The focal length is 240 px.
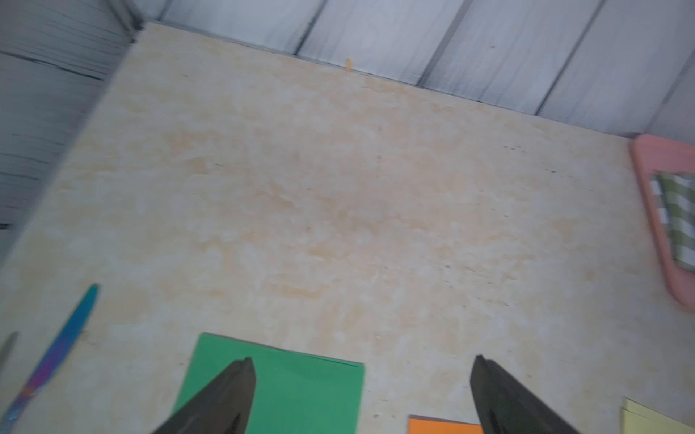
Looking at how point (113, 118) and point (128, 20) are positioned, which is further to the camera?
point (128, 20)

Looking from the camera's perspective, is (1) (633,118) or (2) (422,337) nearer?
(2) (422,337)

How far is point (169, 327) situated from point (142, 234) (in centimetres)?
10.9

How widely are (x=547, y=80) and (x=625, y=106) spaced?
168 millimetres

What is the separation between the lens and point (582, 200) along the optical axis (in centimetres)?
40.8

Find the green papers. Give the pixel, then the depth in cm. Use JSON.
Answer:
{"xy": [300, 395], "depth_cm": 26.1}

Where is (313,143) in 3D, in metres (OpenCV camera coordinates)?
(-0.062, -0.119, 0.363)

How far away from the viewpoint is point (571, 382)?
31.2 centimetres

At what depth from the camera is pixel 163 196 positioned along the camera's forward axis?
12.01 inches

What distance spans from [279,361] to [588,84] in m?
0.628

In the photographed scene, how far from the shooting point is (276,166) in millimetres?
342

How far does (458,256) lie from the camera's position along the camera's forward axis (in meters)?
0.342

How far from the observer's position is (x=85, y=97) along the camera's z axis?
33.0 centimetres

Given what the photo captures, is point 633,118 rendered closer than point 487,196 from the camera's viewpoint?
No

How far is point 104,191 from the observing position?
0.297 meters

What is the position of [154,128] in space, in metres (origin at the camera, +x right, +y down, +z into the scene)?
(-0.274, -0.128, 0.331)

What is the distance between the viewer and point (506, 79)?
42.3cm

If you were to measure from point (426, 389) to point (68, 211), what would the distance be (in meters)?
0.461
